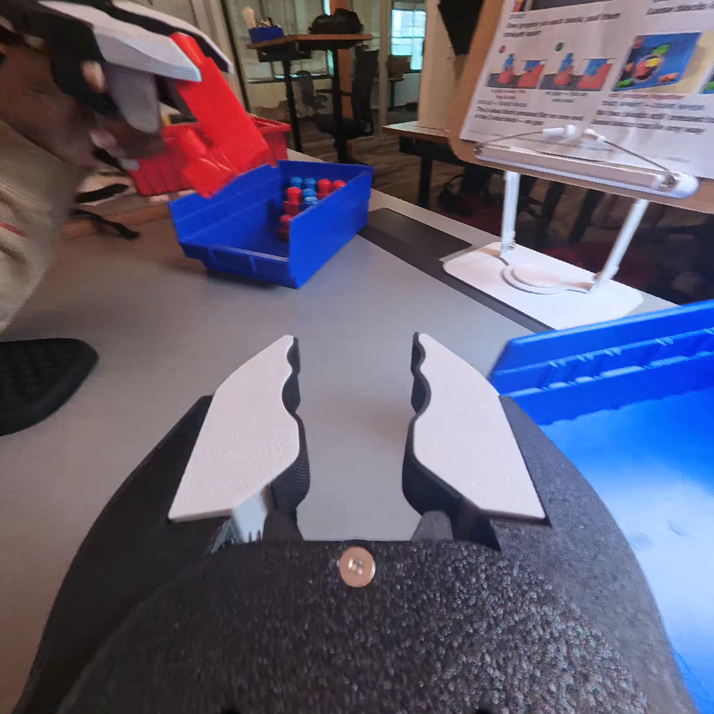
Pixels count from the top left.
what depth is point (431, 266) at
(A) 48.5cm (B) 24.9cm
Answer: A
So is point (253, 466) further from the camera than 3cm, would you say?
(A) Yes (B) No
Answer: A
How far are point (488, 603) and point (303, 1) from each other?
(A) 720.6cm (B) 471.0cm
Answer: A
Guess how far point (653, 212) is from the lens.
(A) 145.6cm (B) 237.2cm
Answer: B
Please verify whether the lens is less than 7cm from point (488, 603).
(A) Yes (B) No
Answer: A
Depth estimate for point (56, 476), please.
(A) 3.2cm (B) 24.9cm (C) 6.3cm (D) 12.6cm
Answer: B
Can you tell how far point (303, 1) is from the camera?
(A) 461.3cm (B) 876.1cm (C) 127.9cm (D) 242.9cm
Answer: A
